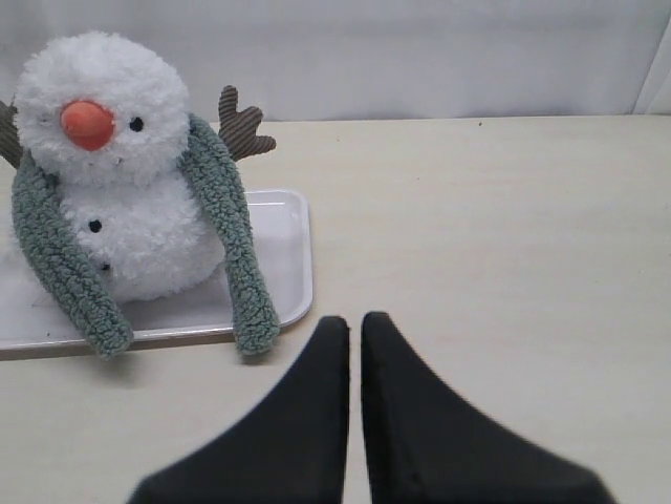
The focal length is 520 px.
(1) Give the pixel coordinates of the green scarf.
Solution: (x=236, y=253)
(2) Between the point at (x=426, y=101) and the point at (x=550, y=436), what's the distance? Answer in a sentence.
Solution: It comes to 18.8 inches.
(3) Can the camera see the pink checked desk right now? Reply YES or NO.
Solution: NO
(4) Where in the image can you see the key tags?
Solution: I can't spot any key tags.
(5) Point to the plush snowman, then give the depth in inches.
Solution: (x=110, y=179), 13.2 inches
